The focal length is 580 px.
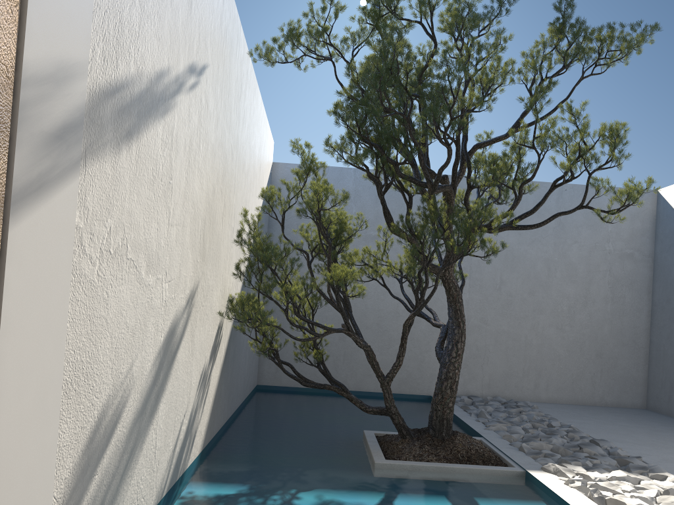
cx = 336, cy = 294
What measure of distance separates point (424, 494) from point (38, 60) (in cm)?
288

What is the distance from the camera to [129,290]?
7.09ft

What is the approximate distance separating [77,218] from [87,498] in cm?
90

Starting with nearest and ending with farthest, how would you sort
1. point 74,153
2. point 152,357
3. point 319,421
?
point 74,153 < point 152,357 < point 319,421

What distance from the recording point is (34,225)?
4.64 ft

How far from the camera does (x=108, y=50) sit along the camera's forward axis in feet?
5.94

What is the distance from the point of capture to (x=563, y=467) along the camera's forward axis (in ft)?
12.6

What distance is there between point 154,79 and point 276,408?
410cm

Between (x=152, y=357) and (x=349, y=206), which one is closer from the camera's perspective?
(x=152, y=357)

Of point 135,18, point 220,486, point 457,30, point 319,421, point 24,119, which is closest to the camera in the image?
point 24,119

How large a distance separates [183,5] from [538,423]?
4684 mm

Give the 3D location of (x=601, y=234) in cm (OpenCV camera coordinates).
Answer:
(332, -76, 730)

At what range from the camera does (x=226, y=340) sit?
14.7 ft

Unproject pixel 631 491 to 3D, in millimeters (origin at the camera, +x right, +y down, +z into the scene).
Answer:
(1737, 1162, 3434)

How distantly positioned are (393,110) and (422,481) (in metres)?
2.22

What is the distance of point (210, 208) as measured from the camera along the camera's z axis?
3.55 meters

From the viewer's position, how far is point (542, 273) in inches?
286

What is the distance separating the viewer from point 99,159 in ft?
5.87

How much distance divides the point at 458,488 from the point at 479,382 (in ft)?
12.6

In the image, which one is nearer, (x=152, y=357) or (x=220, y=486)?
(x=152, y=357)

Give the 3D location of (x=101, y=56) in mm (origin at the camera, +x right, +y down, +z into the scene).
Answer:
(-710, -718, 1751)

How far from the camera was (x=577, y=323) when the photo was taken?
726cm

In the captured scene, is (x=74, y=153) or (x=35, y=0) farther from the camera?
(x=74, y=153)
